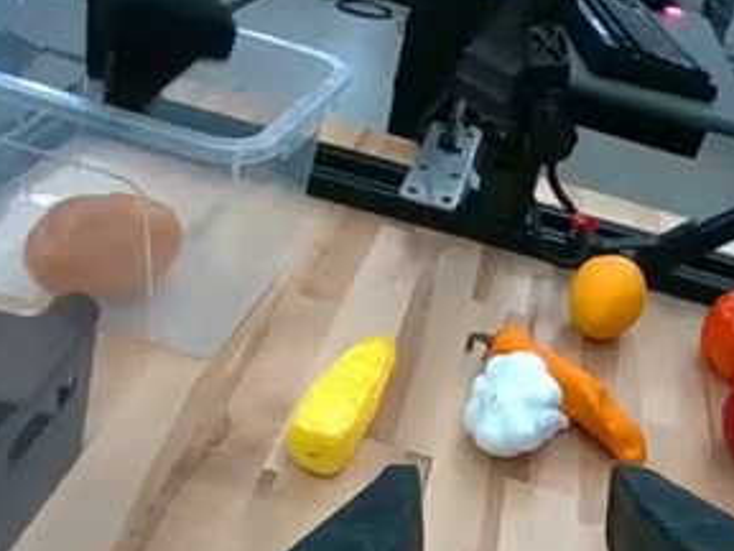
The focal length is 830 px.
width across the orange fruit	5.6 cm
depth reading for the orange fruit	60.2 cm
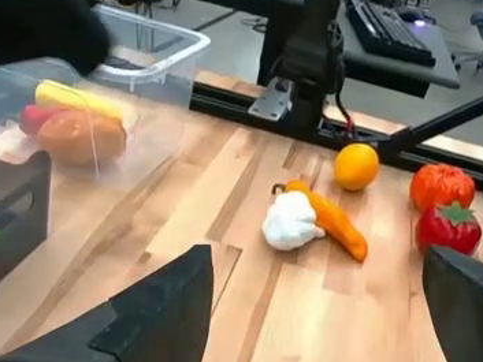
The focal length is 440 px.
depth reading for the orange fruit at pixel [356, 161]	57.8 cm
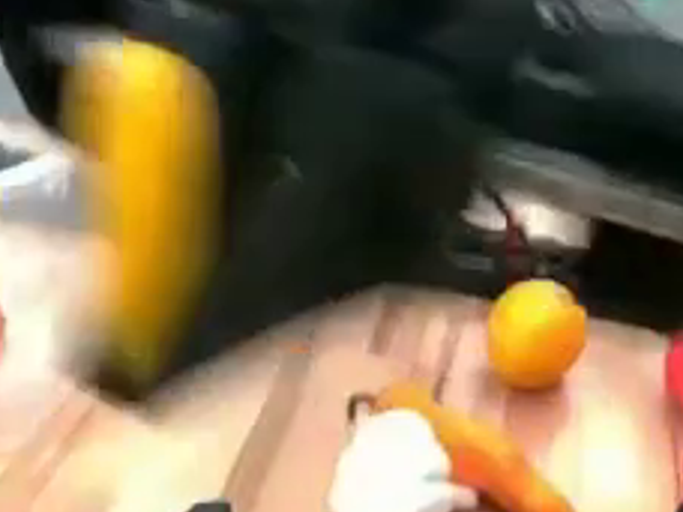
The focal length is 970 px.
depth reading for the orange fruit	54.8 cm
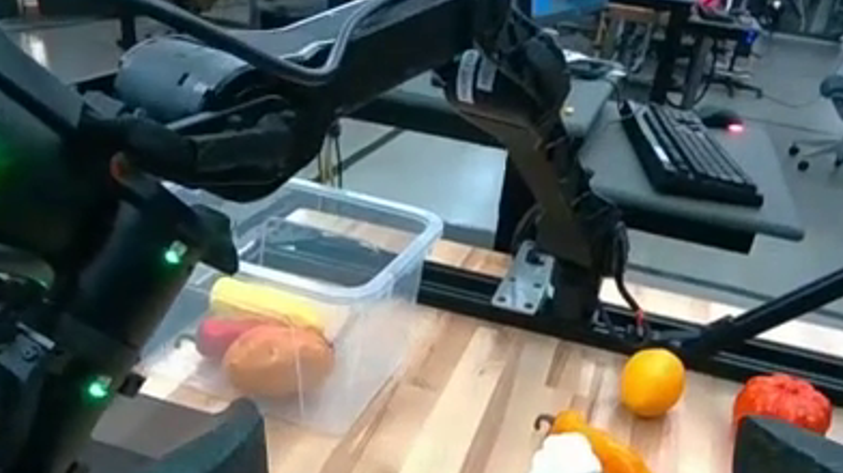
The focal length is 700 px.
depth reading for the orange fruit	64.0 cm
